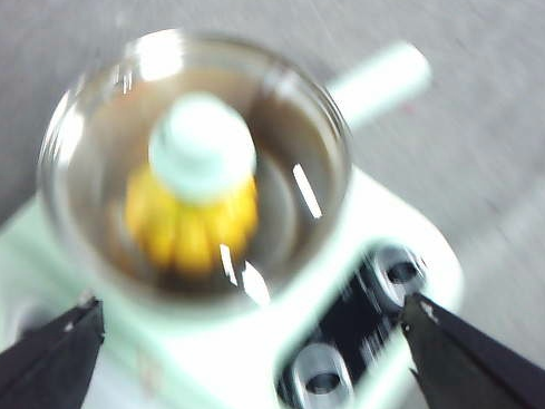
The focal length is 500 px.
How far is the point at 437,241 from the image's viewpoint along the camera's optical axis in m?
0.35

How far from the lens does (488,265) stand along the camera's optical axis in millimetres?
404

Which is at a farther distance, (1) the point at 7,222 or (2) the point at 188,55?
(1) the point at 7,222

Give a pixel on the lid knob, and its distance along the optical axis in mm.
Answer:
(203,145), 215 mm

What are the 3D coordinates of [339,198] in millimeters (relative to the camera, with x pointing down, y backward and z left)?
(-3, -257, -34)

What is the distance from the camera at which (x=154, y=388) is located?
0.951 feet

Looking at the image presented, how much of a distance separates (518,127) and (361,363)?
0.26 m

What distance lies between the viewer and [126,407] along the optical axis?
26.5 centimetres

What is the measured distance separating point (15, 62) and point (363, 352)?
14.06 inches

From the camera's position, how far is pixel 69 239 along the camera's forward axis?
23.6cm

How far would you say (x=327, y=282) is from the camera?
1.079ft

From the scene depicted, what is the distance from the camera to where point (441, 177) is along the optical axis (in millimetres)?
424

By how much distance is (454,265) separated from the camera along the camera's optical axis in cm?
34.3

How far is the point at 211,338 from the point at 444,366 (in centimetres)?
22.6

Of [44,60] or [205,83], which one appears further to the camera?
[44,60]

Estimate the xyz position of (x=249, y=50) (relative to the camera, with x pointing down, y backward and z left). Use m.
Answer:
(-0.087, -0.283, 0.013)

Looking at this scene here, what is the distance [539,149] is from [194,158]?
1.133 feet

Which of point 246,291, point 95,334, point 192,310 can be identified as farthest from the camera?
point 246,291
